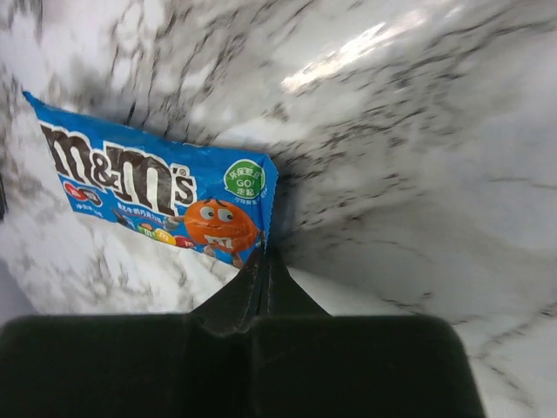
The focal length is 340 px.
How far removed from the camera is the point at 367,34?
8.9 centimetres

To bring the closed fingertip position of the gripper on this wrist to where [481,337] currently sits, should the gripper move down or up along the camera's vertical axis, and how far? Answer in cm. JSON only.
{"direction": "down", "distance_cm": 2.3}

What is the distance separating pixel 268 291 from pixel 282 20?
0.079 m

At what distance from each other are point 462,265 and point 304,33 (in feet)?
0.276

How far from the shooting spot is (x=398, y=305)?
126mm

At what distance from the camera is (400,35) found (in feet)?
0.279

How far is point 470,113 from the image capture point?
0.278 ft

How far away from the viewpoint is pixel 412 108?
92 millimetres

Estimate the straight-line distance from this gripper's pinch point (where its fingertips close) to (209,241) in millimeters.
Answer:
26

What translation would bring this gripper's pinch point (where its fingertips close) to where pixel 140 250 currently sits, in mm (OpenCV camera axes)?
(-87, 7, 78)

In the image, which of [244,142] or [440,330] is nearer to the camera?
[440,330]

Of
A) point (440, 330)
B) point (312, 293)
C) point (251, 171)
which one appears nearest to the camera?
point (440, 330)

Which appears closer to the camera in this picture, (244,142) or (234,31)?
(234,31)

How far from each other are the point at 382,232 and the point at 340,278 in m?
0.031

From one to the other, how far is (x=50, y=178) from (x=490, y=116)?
289 mm

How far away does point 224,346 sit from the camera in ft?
0.142

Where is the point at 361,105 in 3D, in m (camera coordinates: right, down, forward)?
(0.023, -0.031, 0.099)

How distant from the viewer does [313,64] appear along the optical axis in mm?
101

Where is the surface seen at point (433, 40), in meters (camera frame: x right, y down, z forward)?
(0.037, -0.041, 0.082)

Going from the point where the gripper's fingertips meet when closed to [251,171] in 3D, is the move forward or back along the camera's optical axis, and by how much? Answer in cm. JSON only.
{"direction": "back", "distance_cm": 2.3}

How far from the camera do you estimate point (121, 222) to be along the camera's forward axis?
16.9 cm

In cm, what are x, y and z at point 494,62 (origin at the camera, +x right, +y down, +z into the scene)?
(4.9, -3.4, 7.7)

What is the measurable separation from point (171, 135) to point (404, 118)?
10.3cm

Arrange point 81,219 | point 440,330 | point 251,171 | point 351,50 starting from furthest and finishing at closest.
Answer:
point 81,219 → point 251,171 → point 351,50 → point 440,330

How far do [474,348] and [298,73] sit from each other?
10.9 cm

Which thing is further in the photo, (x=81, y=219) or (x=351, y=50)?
(x=81, y=219)

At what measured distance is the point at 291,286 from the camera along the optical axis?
98 millimetres
